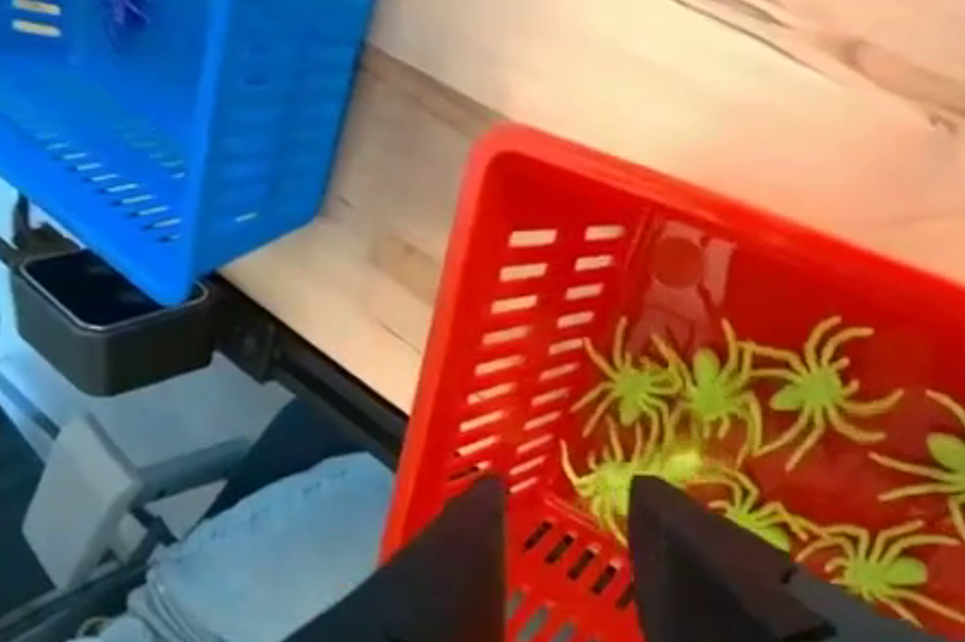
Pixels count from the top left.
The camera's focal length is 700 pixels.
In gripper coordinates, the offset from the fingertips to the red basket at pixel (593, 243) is 0.8 cm to the right, 3.1 cm up and 6.0 cm forward.
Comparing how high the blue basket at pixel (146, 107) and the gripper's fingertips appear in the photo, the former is higher.
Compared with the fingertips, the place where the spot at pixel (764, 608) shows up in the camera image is lower.
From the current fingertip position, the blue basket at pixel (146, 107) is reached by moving 13.4 cm to the left, 6.1 cm up and 15.9 cm forward.
